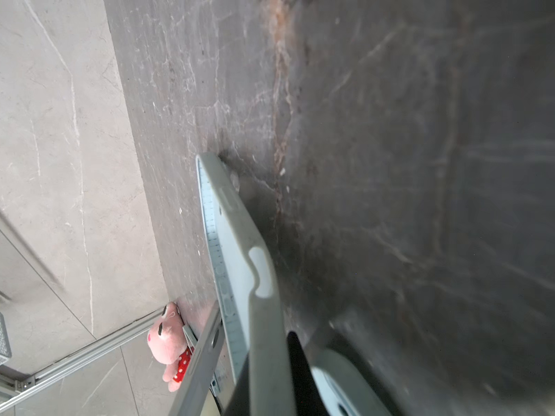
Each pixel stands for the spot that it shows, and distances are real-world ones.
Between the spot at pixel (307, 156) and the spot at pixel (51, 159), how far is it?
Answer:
473 mm.
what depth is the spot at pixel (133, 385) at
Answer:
706 mm.
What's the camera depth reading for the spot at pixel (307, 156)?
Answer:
87 mm.
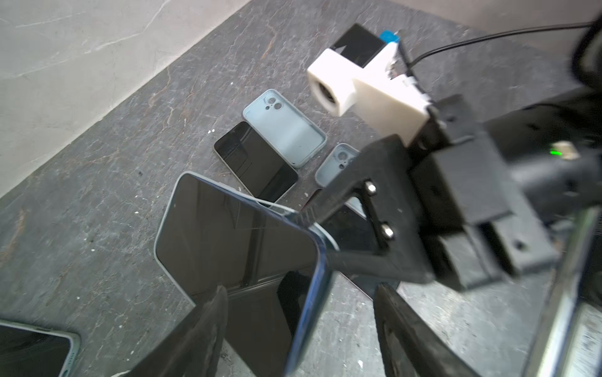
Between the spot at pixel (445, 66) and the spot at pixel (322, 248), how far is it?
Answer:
427 mm.
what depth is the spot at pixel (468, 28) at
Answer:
413 mm.
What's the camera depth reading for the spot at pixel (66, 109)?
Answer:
390 mm.
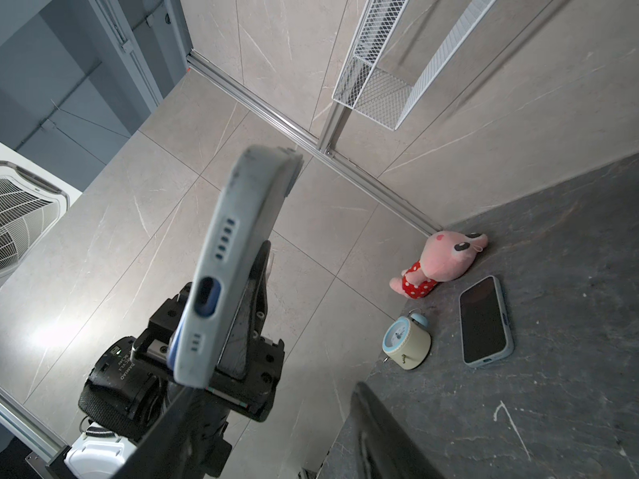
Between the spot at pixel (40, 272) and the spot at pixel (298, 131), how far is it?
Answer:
831 mm.
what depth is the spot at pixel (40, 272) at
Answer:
626 mm.
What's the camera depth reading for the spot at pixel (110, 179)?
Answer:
714 mm.
